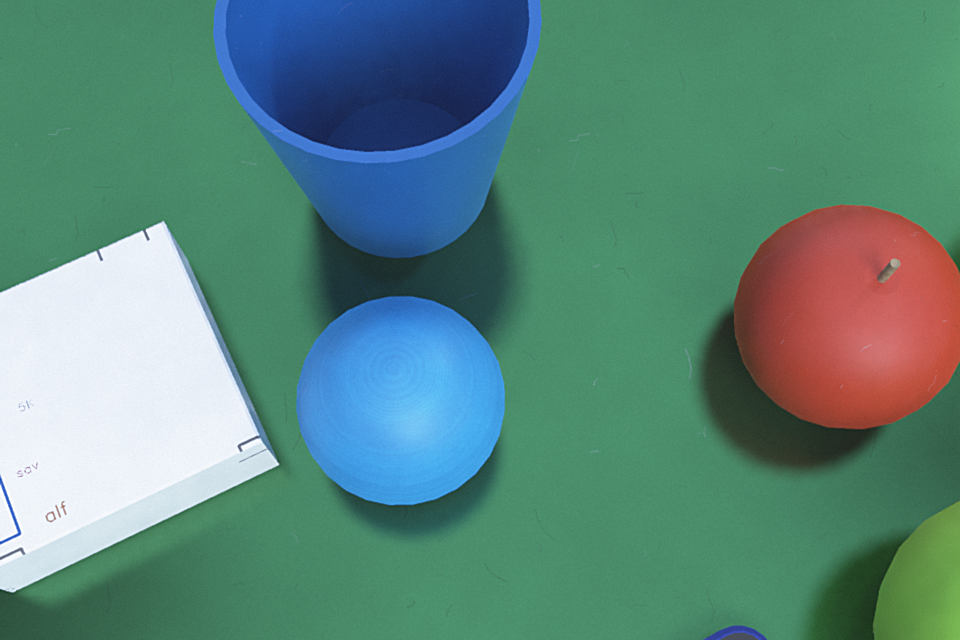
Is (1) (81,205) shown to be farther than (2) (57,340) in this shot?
Yes

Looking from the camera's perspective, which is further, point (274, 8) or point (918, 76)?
point (918, 76)

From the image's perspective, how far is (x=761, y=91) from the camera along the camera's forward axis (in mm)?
379

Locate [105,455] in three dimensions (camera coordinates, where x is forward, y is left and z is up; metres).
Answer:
(0.307, 0.100, -0.036)

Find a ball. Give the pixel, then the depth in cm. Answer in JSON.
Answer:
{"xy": [400, 400], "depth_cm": 28.5}

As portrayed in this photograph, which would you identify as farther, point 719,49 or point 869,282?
point 719,49

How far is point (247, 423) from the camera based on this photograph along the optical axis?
31.0 cm

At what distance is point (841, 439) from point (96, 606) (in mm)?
220

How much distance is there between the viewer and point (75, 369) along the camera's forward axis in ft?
1.035

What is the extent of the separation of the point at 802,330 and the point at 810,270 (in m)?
0.016

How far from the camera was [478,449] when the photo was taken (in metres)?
0.299

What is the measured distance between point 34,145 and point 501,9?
165mm

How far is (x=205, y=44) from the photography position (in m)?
0.385

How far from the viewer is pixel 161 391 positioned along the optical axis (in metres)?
0.313

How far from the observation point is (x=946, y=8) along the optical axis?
0.390 meters

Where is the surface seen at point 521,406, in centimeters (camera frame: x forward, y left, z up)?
(34.2, -1.2, -2.6)

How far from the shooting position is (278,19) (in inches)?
12.43

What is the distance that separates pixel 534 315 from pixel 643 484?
61mm
